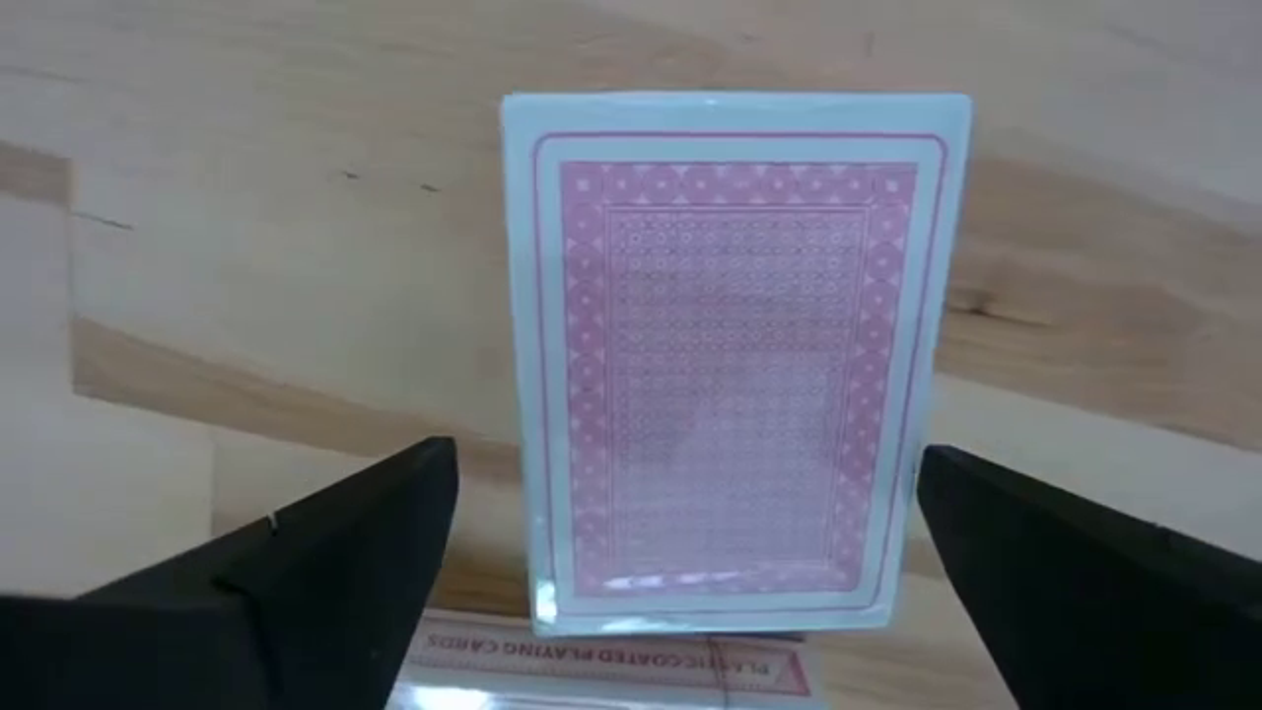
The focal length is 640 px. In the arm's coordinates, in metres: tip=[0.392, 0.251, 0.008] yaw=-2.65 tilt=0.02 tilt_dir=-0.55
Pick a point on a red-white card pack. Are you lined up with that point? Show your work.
Red-white card pack: at (734, 355)
Going straight down, the gripper lands at: (694, 467)
Offset right in the picture: about 0.005 m
Offset up in the picture: about 0.022 m
Picture right, in the arm's axes = (cos(yaw), sin(yaw)) = (cos(-2.65), sin(-2.65)) = (-0.882, -0.472)
Picture up, in the arm's axes = (-sin(yaw), cos(yaw)) = (0.472, -0.882)
Move = offset right * picture right + offset up * picture up = 0.005 * (-0.882, -0.472) + 0.022 * (0.472, -0.882) = (0.006, -0.022) m
New position = tip + move = (0.392, 0.251) + (0.006, -0.022) = (0.398, 0.229) m
Distance to move = sqrt(0.006^2 + (-0.022)^2) = 0.023 m
Lined up (within 0.02 m)? 0.023 >= 0.02, so no
